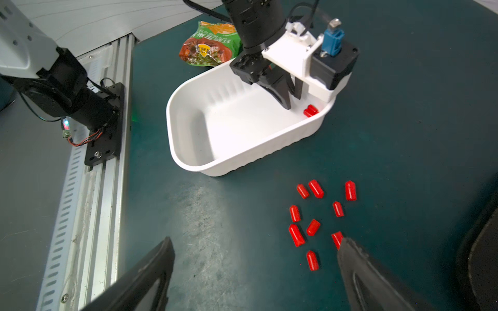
Does the ray from the fingers go within 2.3 centimetres of the white storage box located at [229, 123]? (Y/N) N
Checking alignment with the snack packet: does the arm go left or right? Easy: left.
wrist camera vertical offset from the tool axis to the snack packet Shift 10.8 centimetres up to line up.
